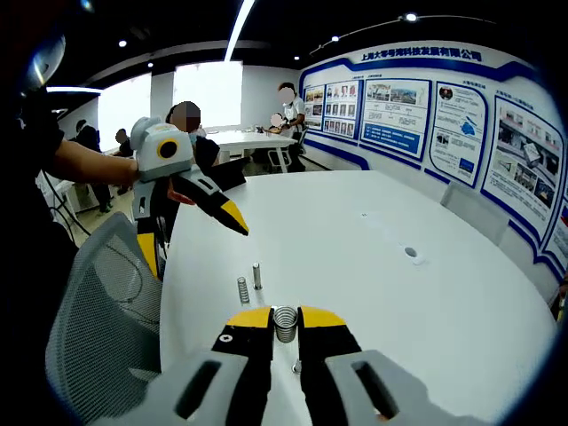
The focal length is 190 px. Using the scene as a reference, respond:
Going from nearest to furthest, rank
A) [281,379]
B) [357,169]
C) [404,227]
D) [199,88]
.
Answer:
[281,379]
[404,227]
[357,169]
[199,88]

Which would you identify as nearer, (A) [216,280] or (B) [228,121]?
(A) [216,280]

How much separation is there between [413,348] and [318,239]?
13.42 inches

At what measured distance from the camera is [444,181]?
1502 millimetres

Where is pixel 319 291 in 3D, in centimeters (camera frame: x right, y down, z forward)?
(5.9, 13.4, 32.8)

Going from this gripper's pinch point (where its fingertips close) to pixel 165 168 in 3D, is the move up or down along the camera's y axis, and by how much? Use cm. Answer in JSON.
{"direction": "up", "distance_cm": 12.7}

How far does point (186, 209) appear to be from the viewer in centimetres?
57.5

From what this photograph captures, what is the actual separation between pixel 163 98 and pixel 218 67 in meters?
1.50

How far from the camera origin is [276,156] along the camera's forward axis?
97.60 inches

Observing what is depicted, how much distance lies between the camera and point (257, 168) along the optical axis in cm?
282.7

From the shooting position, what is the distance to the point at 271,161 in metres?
2.51

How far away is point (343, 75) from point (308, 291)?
3.63 m

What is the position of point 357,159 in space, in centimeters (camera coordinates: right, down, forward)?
(116.2, -100.5, 285.6)

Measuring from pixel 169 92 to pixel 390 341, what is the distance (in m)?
5.16

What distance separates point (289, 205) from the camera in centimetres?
62.4

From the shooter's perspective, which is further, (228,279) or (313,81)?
(313,81)

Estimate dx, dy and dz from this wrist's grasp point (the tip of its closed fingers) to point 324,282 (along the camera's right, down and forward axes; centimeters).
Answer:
(6.8, 6.1, 22.0)

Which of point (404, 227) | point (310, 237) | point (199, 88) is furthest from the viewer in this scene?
point (199, 88)

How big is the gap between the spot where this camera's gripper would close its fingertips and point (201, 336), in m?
0.21

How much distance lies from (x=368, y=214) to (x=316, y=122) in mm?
3816

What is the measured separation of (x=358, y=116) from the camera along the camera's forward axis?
2554mm

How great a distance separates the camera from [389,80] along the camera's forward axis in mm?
1739

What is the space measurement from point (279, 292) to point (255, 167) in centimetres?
275.3

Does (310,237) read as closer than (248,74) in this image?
Yes

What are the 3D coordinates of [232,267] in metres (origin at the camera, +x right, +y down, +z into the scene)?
(-0.113, 0.100, 0.369)

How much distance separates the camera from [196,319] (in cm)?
25.3

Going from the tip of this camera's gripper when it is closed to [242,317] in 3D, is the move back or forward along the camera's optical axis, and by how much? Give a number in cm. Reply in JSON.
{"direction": "back", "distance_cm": 3.7}
